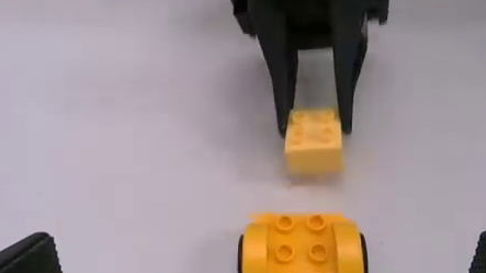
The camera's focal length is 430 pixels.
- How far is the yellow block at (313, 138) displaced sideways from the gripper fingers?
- Approximately 0.027 m to the right.
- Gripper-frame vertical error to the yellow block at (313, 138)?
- Go 0.055 m down.
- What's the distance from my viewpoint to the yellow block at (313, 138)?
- Maybe 0.244 m.
